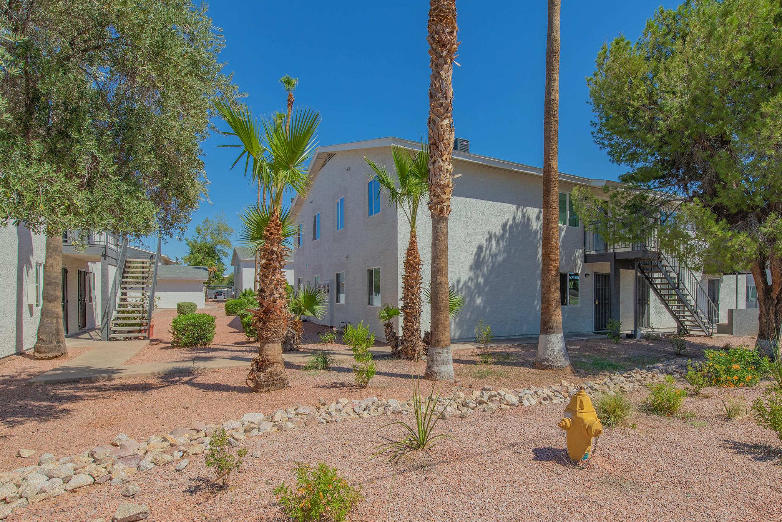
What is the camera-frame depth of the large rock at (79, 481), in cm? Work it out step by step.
Edge pixels: (64, 486), (93, 478)
Real size across the line of sight: about 27.1 cm
Size in pixels = sqrt((93 - 64)^2 + (486 - 478)^2) = 30 px
Focal length: about 430 px
Distance from the camera = focal length * real size / size in pixels = 430 * 27.1 / 30 = 388.4 cm
